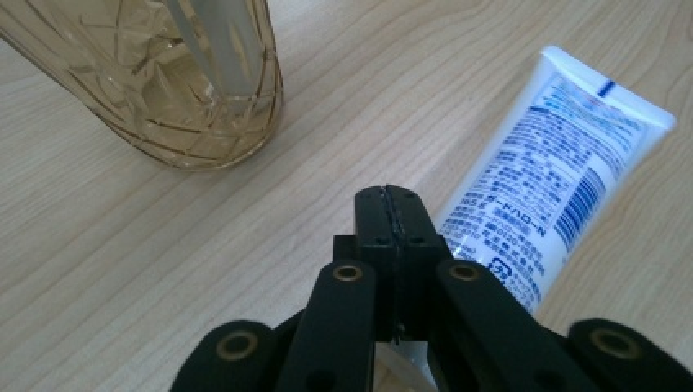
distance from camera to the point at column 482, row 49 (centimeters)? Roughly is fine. Depth: 18 centimeters.
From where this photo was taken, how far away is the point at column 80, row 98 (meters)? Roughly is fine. Its depth is about 0.11 meters.
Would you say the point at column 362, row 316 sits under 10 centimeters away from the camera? yes
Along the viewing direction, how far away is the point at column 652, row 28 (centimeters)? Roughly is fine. 18 centimeters.
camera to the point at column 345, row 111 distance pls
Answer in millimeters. 162 millimeters or so.
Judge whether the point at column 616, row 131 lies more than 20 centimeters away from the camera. no
